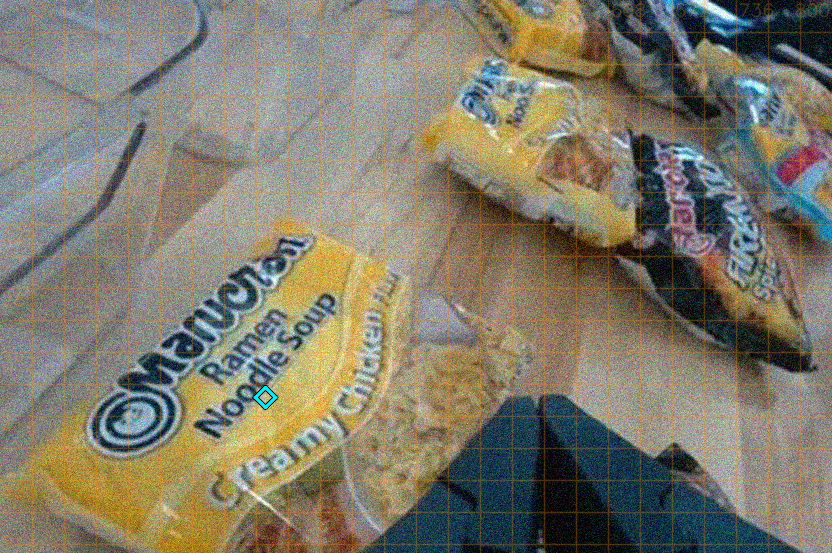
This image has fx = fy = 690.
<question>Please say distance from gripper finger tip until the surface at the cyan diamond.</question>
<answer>approx. 4.4 inches</answer>
